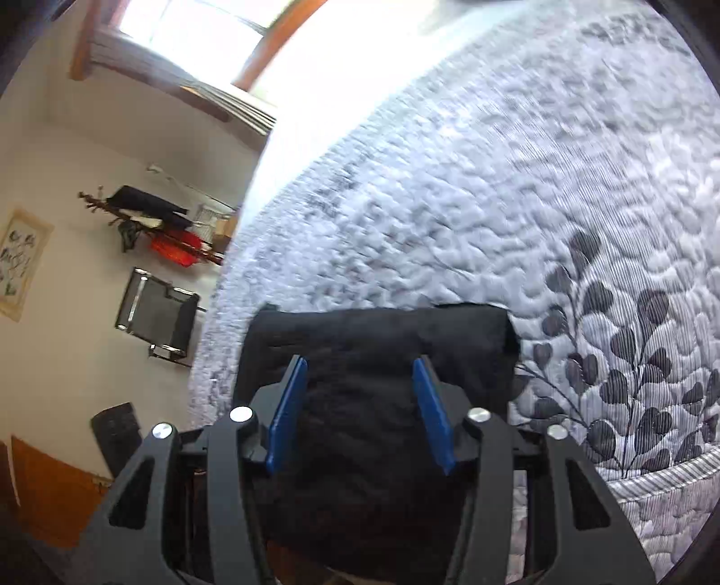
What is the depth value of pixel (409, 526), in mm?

136

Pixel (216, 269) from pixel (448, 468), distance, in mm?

2818

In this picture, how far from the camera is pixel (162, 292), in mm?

1673

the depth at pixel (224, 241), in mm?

2345

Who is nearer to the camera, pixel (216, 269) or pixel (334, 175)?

pixel (334, 175)

